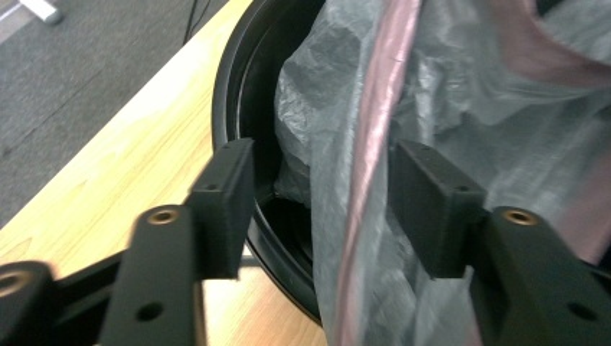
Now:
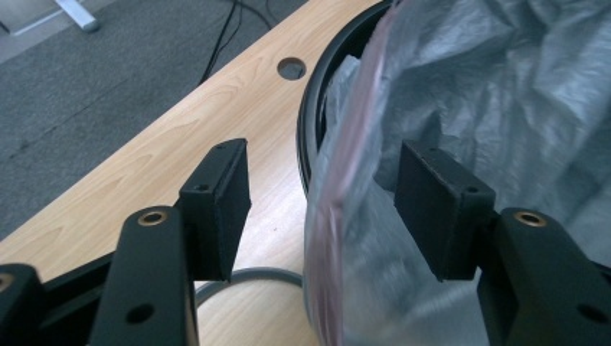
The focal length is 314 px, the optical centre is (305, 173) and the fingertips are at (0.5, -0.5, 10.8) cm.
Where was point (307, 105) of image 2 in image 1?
[217, 99]
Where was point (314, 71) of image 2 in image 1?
[222, 57]
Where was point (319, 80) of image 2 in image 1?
[229, 68]
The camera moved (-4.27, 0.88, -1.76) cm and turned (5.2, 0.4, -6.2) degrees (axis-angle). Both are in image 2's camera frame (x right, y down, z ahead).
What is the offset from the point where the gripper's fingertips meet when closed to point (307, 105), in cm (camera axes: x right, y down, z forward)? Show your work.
Match in image 1: (217, 99)
Lens distortion: small
Without the rotation = (217, 99) rotated by (-5.2, -0.4, 6.2) degrees = (223, 119)
Disparity in x = 223 − 307 = -84 px
Pixels from centre = 223 − 305 = -82 px
Depth = (focal length × move right − pixels from centre × move ahead) / disparity = (314 × (-4.27) − (-82) × (-1.76)) / (-84) = (-1340.78 − 144.32) / (-84) = -1485.1 / (-84) = 17.7 cm
Right of the camera = (x − centre x) × depth / focal length = (307 − 305) × 17.7 / 314 = 0.1 cm
Down from the camera = (y − centre y) × depth / focal length = (105 − 173) × 17.7 / 314 = -3.8 cm
From the fingertips = (right, down, depth) − fingertips = (0.1, -3.8, 17.7) − (0.5, -0.5, 10.8) = (-0.4, -3.3, 6.9) cm
Between the fingers? no
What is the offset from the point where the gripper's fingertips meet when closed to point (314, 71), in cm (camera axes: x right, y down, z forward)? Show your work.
Match in image 1: (222, 57)
Lens distortion: small
Without the rotation = (222, 57) rotated by (-5.2, -0.4, 6.2) degrees = (233, 80)
Disparity in x = 233 − 314 = -81 px
Pixels from centre = 233 − 305 = -72 px
Depth = (focal length × move right − pixels from centre × move ahead) / disparity = (314 × (-4.27) − (-72) × (-1.76)) / (-81) = (-1340.78 − 126.72) / (-81) = -1467.5 / (-81) = 18.1 cm
Right of the camera = (x − centre x) × depth / focal length = (314 − 305) × 18.1 / 314 = 0.5 cm
Down from the camera = (y − centre y) × depth / focal length = (71 − 173) × 18.1 / 314 = -5.9 cm
From the fingertips = (right, down, depth) − fingertips = (0.5, -5.9, 18.1) − (0.5, -0.5, 10.8) = (0.0, -5.4, 7.3) cm
Between the fingers? no
